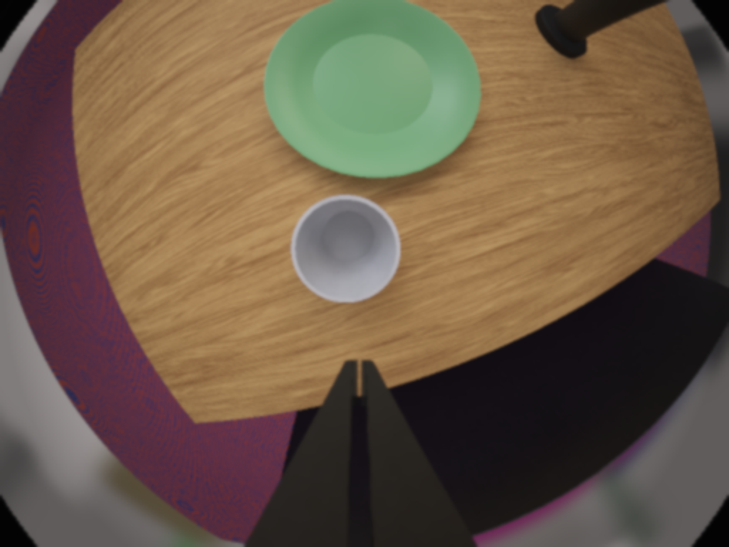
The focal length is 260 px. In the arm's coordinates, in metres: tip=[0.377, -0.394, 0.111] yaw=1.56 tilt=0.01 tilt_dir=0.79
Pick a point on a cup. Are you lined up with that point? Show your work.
Cup: pixel (345, 248)
Going straight down, the gripper lands at: (357, 259)
Offset right in the image ≈ -0.012 m
Offset up in the image ≈ 0.011 m
Image right, in the arm's axes = (cos(yaw), sin(yaw)) = (cos(1.56), sin(1.56)) = (0.011, 1.000)
Image up, in the arm's axes = (-sin(yaw), cos(yaw)) = (-1.000, 0.011)
Move = offset right · image right + offset up · image up = -0.012 · (0.011, 1.000) + 0.011 · (-1.000, 0.011) = (-0.011, -0.012) m
Goal = tip + move = (0.377, -0.394) + (-0.011, -0.012) = (0.366, -0.406) m
Length of the move = √((-0.011)² + (-0.012)²) = 0.016 m
Lined up (within 0.02 m)? 0.016 < 0.02, so yes
